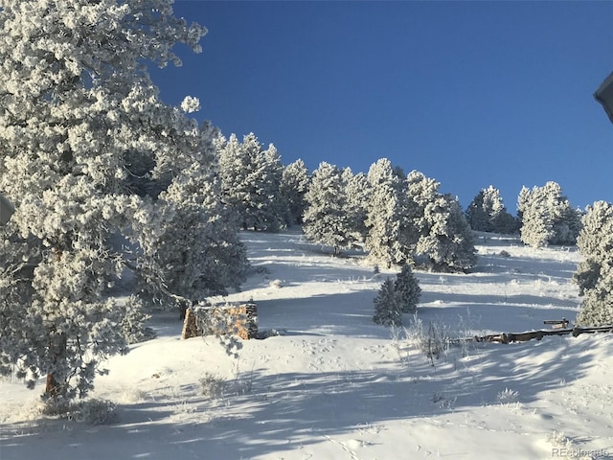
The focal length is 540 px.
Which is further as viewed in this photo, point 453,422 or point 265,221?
point 265,221

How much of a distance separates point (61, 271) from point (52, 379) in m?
2.22

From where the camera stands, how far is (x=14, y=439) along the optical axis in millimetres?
7867

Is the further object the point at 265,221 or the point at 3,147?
the point at 265,221

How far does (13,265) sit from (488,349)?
11.2m

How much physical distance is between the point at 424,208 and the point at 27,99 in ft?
149

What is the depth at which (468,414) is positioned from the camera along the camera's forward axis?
9438mm

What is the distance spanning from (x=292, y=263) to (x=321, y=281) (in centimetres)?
592

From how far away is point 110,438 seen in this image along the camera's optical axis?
26.4ft

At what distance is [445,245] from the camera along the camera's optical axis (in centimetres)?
4859

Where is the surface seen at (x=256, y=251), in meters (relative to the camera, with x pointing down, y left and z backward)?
(1.85, 4.32, -46.09)

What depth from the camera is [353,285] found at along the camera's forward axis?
3475 centimetres

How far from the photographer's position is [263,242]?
170 ft

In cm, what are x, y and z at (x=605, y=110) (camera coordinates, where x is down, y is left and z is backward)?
(-47, -117, -210)

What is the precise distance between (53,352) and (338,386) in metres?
5.60

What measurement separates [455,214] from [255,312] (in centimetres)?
4004

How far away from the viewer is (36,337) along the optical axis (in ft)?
29.1

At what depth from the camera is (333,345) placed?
1445 cm

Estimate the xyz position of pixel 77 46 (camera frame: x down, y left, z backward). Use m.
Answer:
(-3.20, 4.00, -9.35)

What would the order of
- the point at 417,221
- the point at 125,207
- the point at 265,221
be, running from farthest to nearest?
the point at 265,221, the point at 417,221, the point at 125,207

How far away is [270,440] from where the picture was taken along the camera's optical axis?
795cm

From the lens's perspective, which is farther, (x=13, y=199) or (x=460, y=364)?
(x=460, y=364)

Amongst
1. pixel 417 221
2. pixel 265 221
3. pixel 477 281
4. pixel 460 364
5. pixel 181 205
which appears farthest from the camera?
pixel 265 221
